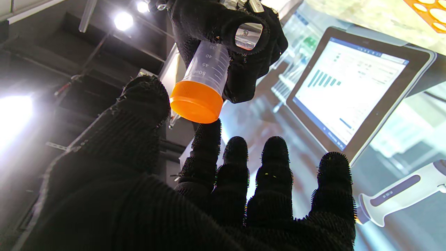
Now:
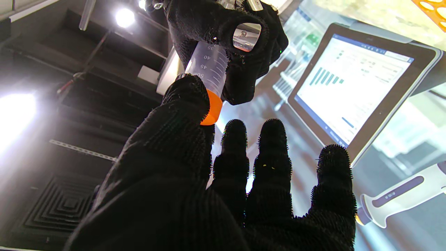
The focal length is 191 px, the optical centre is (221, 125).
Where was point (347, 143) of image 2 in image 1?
[345, 143]
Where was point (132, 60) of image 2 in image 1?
[130, 63]
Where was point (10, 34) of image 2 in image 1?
[8, 36]
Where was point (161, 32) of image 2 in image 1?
[160, 36]
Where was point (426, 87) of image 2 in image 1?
[421, 88]
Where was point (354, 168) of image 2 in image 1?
[352, 168]
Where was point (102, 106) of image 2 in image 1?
[99, 109]
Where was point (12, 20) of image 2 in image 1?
[10, 22]
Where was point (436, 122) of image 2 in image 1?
[431, 122]
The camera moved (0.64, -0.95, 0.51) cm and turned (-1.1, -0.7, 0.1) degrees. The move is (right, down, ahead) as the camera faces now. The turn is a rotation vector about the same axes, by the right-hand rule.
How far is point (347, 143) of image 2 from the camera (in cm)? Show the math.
In image 1: (345, 143)
Lens distortion: small
With the camera's turn undone = (345, 143) rotated by (1.1, 0.7, -0.1) degrees = (348, 139)
Shift in y = 139 - 143 = -4 px, too small to triangulate
Depth ≈ 57.2 cm
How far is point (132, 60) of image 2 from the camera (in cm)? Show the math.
In image 1: (130, 63)
Lens distortion: small
With the camera's turn undone = (130, 63) rotated by (1.1, 0.7, -0.1) degrees = (132, 59)
Shift in y = 59 - 60 = -1 px, too small to triangulate
Depth ≈ 450.7 cm
